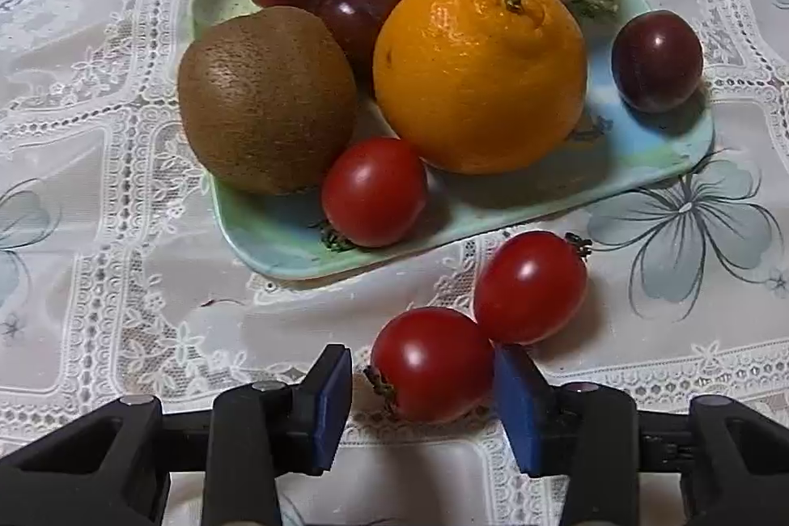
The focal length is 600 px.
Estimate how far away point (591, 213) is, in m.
0.201
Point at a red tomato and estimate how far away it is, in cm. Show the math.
Position in the image: (431, 361)
Edges: (383, 395), (482, 331)
Apparent size = √((482 − 383)² + (395 − 331)²) = 118 px
Actual size ≈ 3.0 cm
Depth = focal length × actual size / apparent size = 600 × 3.0 / 118 = 15.3 cm
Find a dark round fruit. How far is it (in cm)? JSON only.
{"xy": [656, 47], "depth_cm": 20.5}
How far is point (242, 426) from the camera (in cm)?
8.7
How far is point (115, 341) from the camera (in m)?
0.169
